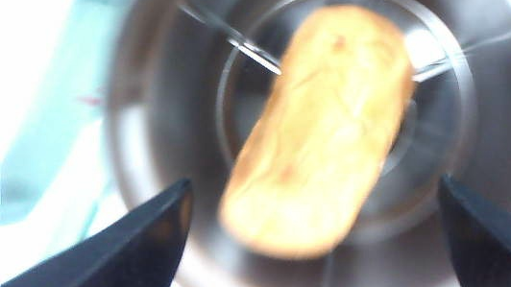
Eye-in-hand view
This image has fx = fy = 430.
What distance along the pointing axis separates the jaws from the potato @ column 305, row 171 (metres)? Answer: 0.018 metres forward.
